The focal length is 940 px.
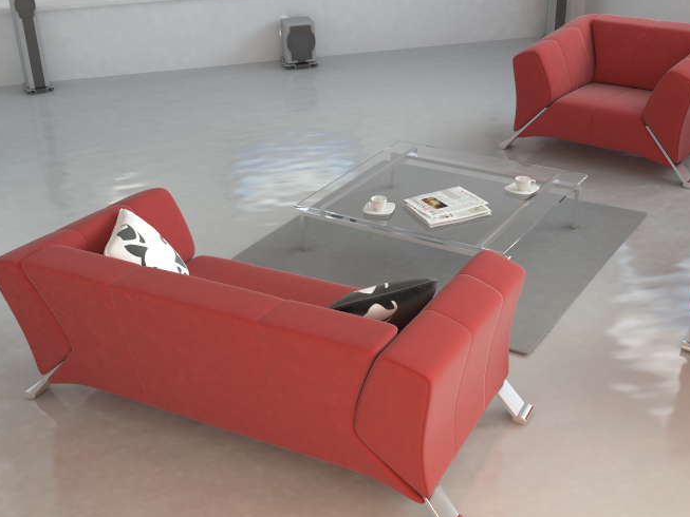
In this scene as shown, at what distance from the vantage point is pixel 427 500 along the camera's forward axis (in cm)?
307

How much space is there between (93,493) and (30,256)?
89 centimetres

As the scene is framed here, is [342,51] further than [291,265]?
Yes

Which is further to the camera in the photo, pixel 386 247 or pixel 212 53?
pixel 212 53

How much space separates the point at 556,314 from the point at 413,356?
69.1 inches

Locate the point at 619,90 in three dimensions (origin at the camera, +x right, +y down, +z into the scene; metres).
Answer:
(1.77, -1.08, 6.14)

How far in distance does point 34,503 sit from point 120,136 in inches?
155

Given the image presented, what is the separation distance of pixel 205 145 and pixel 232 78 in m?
1.63

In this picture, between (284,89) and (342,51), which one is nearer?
(284,89)

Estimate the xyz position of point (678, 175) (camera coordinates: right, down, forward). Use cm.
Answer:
(197, -49, 563)

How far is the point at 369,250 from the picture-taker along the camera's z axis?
196 inches

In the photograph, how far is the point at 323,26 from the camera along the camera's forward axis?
8437mm

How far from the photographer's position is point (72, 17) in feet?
26.0

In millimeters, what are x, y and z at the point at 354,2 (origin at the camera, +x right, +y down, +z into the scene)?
(82, -2269, 8402)

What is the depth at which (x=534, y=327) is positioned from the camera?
4.24m

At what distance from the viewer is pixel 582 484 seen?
130 inches

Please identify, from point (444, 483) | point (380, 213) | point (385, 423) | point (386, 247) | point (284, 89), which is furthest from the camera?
point (284, 89)

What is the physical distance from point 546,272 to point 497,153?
1.70m

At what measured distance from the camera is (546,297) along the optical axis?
450 centimetres

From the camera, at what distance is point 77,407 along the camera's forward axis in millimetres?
3788

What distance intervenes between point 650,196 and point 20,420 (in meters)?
3.72

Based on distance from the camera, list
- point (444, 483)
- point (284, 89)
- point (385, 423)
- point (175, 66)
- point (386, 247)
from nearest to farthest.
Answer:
point (385, 423), point (444, 483), point (386, 247), point (284, 89), point (175, 66)

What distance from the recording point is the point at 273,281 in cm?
388
